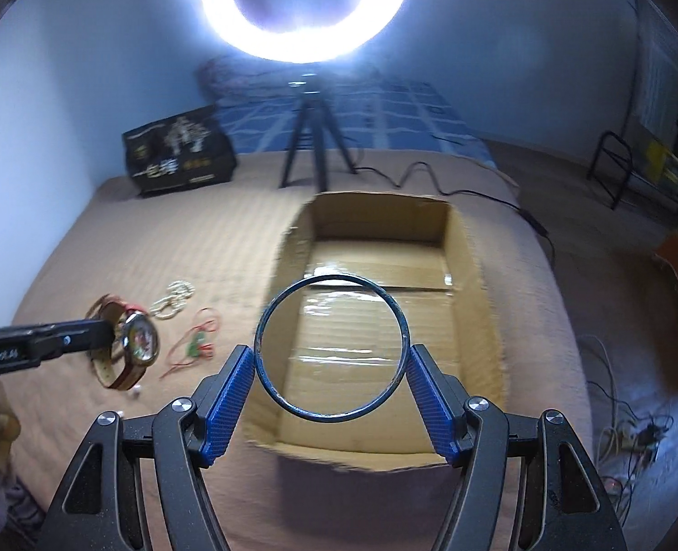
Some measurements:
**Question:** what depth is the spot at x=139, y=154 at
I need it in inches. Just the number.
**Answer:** 16.4

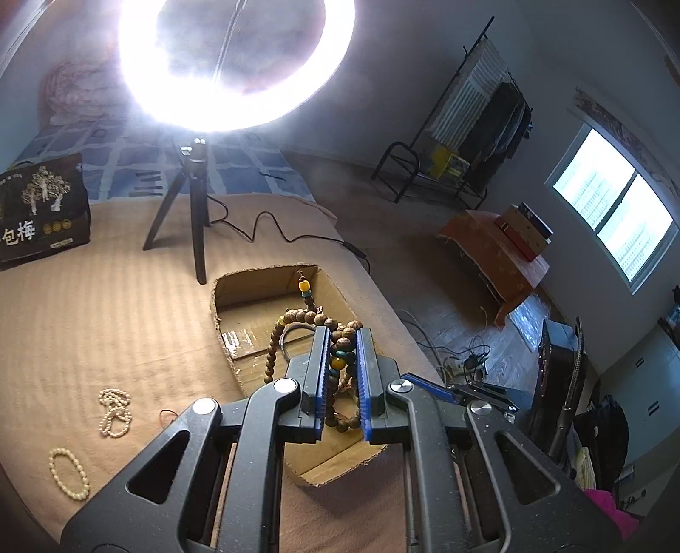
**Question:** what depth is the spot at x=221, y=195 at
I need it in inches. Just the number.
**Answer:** 19.9

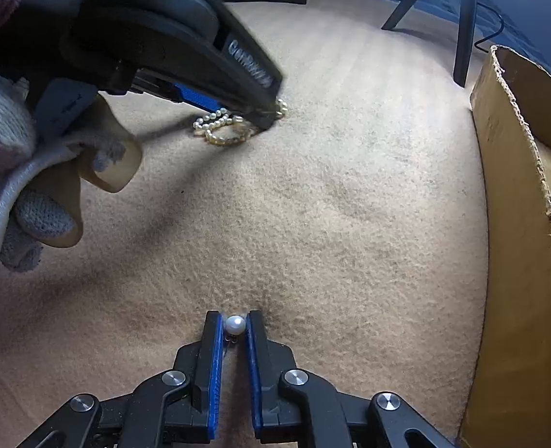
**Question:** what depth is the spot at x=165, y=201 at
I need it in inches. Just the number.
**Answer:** 5.9

